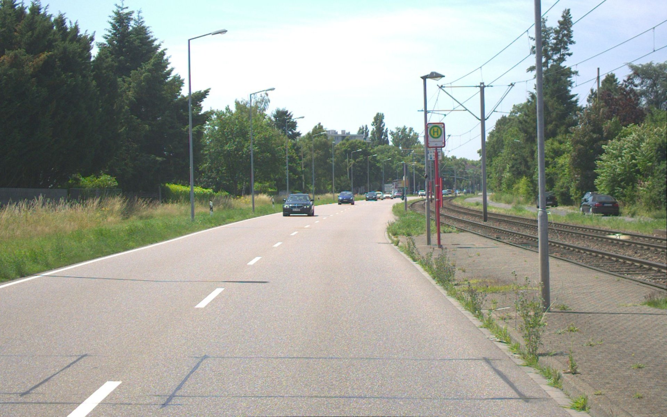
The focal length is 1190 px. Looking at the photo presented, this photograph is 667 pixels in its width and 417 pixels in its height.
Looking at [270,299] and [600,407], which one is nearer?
[600,407]

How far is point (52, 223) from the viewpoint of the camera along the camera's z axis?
125 ft

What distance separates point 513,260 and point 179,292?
8933 mm

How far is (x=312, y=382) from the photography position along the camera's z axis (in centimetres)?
969

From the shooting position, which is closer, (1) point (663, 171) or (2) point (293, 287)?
(2) point (293, 287)

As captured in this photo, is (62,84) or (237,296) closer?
(237,296)

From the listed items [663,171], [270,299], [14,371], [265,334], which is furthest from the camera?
[663,171]

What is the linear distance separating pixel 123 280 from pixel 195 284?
1.64 m

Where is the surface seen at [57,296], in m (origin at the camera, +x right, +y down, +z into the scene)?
(-3.96, 1.33, 17.20)

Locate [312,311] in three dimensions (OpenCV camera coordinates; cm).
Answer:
(-24, 137, 1526)

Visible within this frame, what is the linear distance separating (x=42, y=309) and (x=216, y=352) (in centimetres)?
477

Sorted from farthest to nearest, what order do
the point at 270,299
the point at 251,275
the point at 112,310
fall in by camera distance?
the point at 251,275 > the point at 270,299 > the point at 112,310

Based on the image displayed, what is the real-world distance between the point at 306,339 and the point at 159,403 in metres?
3.91

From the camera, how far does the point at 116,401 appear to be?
345 inches

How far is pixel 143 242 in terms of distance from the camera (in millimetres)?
33427

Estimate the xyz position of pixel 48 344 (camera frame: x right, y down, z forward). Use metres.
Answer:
(-2.82, 1.39, 11.86)

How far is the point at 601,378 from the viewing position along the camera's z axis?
9.54m

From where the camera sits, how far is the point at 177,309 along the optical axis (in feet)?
50.7

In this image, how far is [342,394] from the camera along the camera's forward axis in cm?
925

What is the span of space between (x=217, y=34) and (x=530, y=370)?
43.4 metres

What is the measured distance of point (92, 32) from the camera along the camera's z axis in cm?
6727

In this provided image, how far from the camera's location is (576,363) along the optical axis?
10.4 m

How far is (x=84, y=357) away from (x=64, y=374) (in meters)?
1.03
